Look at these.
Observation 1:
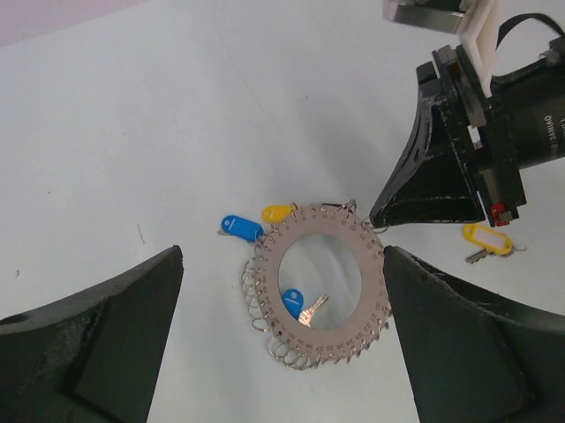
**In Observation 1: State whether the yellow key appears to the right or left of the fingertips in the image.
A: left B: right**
B

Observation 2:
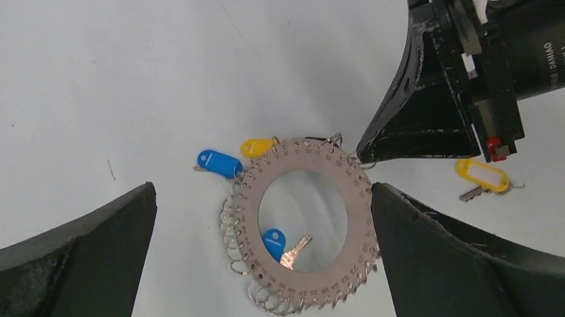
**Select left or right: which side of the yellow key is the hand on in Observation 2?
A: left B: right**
A

